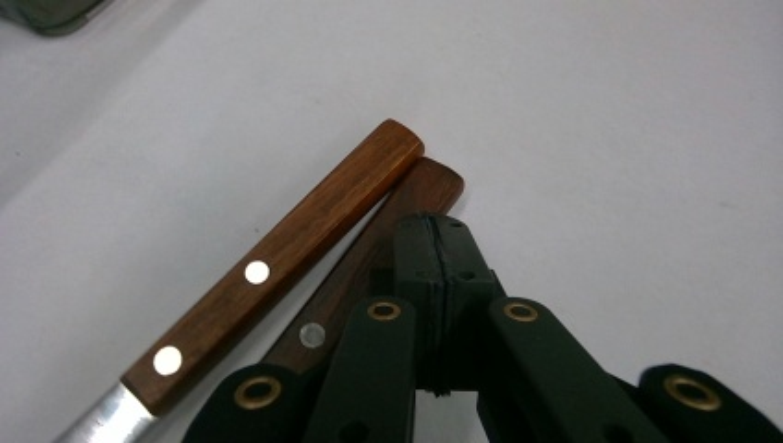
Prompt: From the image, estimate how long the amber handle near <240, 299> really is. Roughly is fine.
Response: It's about 4 in long.

